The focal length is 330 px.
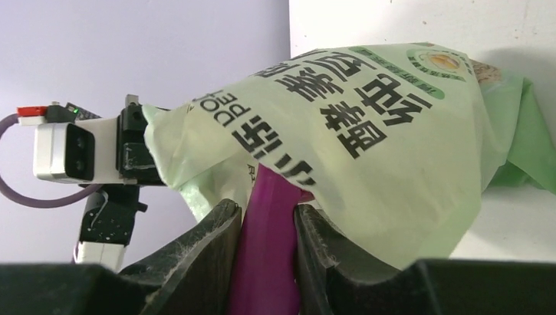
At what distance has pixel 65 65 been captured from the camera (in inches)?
26.12

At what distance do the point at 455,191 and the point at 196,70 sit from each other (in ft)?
2.237

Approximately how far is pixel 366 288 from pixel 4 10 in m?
0.836

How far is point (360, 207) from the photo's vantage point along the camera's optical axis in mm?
116

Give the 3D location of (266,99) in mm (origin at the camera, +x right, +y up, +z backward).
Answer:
(-5, 24, -136)

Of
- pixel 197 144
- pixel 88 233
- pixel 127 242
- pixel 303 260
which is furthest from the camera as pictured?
pixel 127 242

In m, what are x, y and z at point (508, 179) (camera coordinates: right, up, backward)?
(0.166, -0.016, -0.240)

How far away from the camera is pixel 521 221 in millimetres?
236

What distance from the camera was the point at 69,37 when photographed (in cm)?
65.5

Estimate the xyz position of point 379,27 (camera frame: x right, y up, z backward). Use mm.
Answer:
(118, 151, -389)

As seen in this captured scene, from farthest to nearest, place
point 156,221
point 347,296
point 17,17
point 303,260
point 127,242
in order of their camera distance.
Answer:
point 156,221 → point 17,17 → point 127,242 → point 303,260 → point 347,296

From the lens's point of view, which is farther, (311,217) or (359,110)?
(359,110)

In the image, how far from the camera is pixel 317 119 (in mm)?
130

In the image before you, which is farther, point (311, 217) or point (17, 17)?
point (17, 17)

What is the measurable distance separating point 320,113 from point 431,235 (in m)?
0.063

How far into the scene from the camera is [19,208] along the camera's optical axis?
0.697 m

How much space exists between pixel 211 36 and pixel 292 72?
633mm

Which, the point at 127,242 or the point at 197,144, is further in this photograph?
the point at 127,242

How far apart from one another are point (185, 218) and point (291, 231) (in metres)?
0.743

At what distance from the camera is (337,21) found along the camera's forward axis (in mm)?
494

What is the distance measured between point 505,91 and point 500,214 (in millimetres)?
98

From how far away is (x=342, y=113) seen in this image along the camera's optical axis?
5.34 inches

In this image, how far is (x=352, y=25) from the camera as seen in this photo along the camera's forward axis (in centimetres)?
45.1
